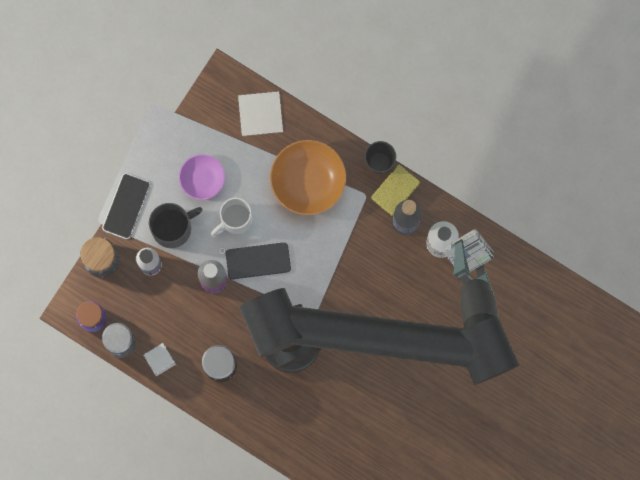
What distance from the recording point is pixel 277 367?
5397 millimetres

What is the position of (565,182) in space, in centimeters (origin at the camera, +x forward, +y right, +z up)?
(637.7, 64.6, 15.1)

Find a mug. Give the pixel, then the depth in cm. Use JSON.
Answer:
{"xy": [234, 217], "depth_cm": 547.0}

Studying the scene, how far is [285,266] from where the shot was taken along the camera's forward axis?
17.882 ft

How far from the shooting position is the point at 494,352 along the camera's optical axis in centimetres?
485.9

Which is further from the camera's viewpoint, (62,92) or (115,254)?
(62,92)

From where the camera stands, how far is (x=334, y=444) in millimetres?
5405

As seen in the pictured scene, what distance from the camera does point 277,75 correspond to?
6.418 metres

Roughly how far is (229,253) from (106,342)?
35.7 centimetres

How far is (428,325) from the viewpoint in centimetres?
488.4

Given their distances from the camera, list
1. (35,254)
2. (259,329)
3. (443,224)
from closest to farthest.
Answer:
(259,329) < (443,224) < (35,254)

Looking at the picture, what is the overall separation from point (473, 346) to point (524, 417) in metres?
0.594

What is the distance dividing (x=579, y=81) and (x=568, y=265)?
493 mm

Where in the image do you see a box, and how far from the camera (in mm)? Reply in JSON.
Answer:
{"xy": [472, 250], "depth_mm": 5113}

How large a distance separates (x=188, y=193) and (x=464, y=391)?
2.504 ft

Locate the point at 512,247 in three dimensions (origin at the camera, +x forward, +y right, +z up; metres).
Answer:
(5.467, 0.435, -0.017)

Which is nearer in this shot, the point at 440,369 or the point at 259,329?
the point at 259,329

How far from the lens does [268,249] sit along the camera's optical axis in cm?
545.6

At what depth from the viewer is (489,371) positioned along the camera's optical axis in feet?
15.932
